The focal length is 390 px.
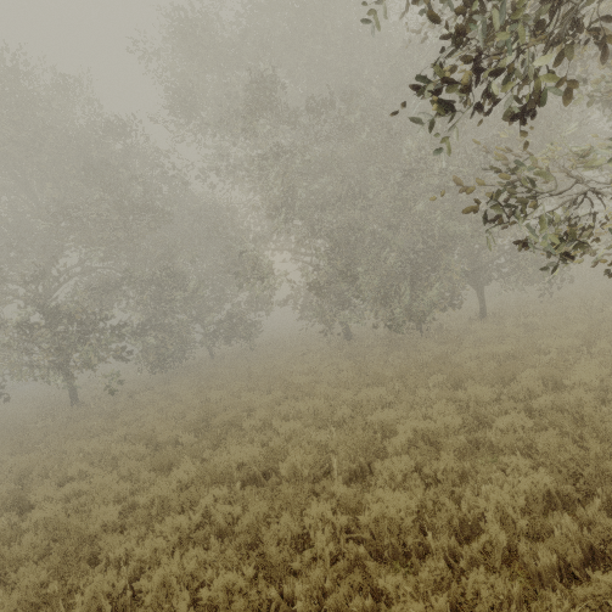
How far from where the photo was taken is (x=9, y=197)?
2143 cm

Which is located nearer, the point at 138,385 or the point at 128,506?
the point at 128,506

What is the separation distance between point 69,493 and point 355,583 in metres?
7.33

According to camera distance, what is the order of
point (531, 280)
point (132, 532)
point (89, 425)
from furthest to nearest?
point (531, 280) → point (89, 425) → point (132, 532)

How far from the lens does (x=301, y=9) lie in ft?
54.4

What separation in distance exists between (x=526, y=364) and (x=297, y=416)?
6.35m

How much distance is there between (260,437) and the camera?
9.42 m

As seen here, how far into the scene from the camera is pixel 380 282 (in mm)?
16615

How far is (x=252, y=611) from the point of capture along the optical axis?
437 cm

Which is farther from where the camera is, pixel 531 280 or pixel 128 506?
pixel 531 280

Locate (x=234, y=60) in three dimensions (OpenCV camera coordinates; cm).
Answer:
(-325, -1124, 1722)

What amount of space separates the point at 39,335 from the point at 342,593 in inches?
603

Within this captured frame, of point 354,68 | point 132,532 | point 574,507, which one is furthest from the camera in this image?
point 354,68

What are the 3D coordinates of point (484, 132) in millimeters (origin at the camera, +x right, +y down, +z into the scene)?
(7756, -7551, 16091)

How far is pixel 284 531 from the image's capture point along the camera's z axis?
538 centimetres

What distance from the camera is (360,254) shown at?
16712 millimetres

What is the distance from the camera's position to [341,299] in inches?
754

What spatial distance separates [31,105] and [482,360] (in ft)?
71.4

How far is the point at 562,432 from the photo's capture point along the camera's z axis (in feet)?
21.0

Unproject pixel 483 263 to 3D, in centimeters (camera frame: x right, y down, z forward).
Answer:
(873, -212, 1862)

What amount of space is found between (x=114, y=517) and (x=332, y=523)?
383 cm

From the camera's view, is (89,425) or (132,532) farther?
(89,425)

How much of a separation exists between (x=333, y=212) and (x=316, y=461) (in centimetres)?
1144
